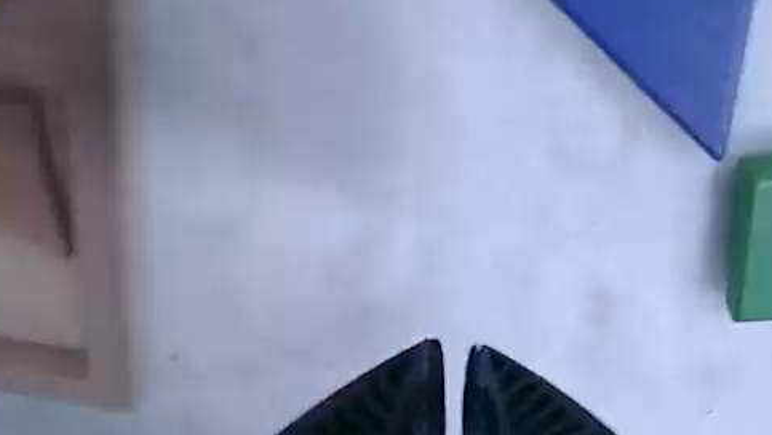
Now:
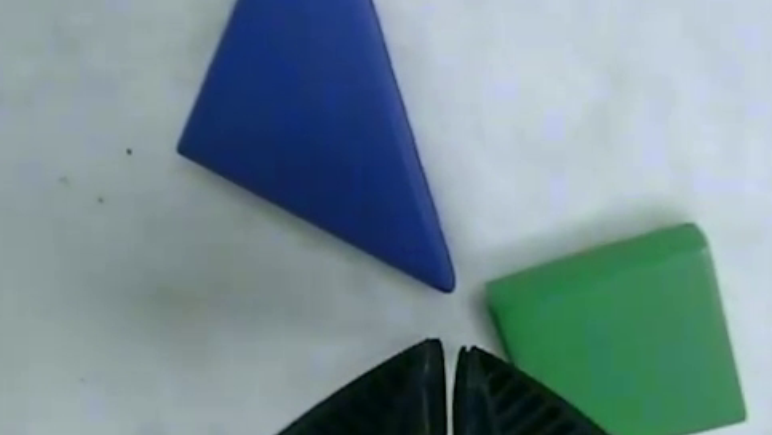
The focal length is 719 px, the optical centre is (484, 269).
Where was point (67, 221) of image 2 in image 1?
[387, 27]
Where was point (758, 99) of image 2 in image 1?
out of view
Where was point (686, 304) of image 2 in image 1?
out of view
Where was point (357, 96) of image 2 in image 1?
out of view
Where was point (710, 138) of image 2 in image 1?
out of view
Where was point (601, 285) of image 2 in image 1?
out of view
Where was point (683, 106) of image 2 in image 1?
out of view
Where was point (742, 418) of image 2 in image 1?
out of view
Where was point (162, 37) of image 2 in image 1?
out of view
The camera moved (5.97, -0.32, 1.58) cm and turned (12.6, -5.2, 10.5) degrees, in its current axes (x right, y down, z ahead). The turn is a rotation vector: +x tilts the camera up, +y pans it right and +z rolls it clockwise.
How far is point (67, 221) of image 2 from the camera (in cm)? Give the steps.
Same point in image 1: (387, 27)
Lens distortion: small
Without the rotation = (387, 27) rotated by (-12.6, 5.2, -10.5) degrees = (429, 209)
Shift in x = 429 - 67 = 362 px
Pixels from centre = 429 - 484 = -55 px
Depth = (focal length * move right - pixels from centre * move ahead) / shift = (719 * 5.97 - (-55) * 1.58) / 362 = (4292.43 - (-86.9)) / 362 = 4379.33 / 362 = 12.1 cm
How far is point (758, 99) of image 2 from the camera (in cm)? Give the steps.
Same point in image 1: out of view, so can't triangulate
Depth by eye ≈ 10.8 cm
